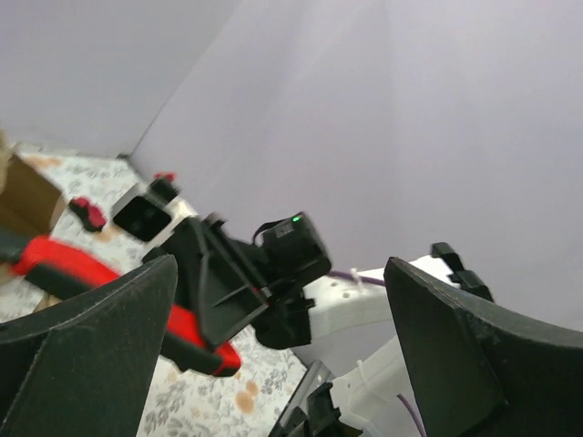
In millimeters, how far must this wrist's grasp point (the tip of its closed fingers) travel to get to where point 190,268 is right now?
140

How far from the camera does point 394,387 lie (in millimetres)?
493

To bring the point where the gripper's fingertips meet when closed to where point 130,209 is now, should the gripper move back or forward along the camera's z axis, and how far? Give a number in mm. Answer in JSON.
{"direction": "forward", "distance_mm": 160}

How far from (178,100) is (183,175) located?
19.6cm

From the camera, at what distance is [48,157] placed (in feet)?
2.42

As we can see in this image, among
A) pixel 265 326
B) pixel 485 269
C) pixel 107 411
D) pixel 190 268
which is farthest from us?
pixel 485 269

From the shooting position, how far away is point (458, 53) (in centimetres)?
71.8

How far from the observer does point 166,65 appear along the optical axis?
0.85 m

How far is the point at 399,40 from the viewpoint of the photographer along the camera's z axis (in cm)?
75.3

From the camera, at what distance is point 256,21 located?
2.796 feet

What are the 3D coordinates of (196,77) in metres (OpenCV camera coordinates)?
(-0.227, -0.370, 0.915)

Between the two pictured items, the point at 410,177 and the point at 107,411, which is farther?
the point at 410,177

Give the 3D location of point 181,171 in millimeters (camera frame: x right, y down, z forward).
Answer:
(-272, -133, 948)

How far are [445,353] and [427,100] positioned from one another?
757 mm

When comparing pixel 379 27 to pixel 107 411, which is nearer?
pixel 107 411

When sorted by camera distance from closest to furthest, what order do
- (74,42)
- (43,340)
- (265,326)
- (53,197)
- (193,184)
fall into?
1. (43,340)
2. (265,326)
3. (53,197)
4. (74,42)
5. (193,184)

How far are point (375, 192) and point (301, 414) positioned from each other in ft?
1.56

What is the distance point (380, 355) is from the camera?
51.0 centimetres

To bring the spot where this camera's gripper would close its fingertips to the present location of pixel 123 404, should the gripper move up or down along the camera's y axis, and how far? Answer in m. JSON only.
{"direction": "down", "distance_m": 0.034}

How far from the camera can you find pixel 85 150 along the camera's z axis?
0.86 metres

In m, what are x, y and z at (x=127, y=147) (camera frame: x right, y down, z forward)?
(-0.430, -0.202, 0.971)

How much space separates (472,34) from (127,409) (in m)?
0.85

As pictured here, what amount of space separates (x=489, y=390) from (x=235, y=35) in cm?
95.2

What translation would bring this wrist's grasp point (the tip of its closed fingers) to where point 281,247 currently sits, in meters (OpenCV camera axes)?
(-0.002, 0.008, 0.214)

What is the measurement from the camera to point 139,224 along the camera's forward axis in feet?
1.04

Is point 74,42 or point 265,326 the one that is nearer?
point 265,326

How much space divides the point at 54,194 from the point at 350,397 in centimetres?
47.7
